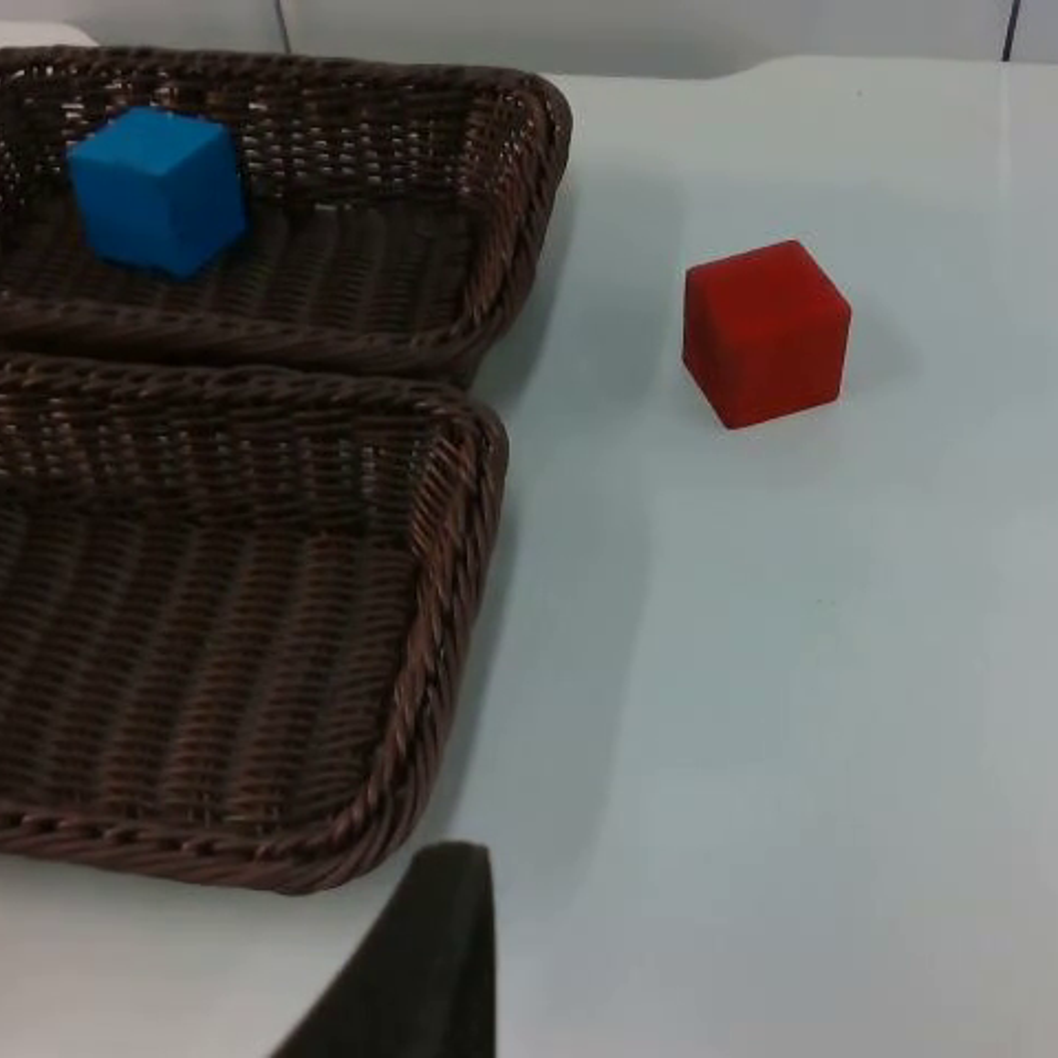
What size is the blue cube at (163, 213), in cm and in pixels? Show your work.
Physical size ≈ 7.4 cm
Endpoints: (141, 110), (177, 275)
Size in pixels = sqrt((177 - 141)^2 + (275 - 110)^2) = 169 px
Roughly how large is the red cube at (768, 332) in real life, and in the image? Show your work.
Physical size ≈ 7.3 cm
Endpoints: (683, 356), (849, 311)
Size in pixels = sqrt((849 - 683)^2 + (356 - 311)^2) = 172 px
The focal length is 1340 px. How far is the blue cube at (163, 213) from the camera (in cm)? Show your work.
Depth = focal length * physical size / size in pixels = 1340 * 7.4 / 169 = 58.7 cm
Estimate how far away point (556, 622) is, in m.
0.483
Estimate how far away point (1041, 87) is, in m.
0.687
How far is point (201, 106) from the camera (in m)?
0.620
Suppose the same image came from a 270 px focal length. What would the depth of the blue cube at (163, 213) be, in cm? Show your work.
Depth = focal length * physical size / size in pixels = 270 * 7.4 / 169 = 11.8 cm
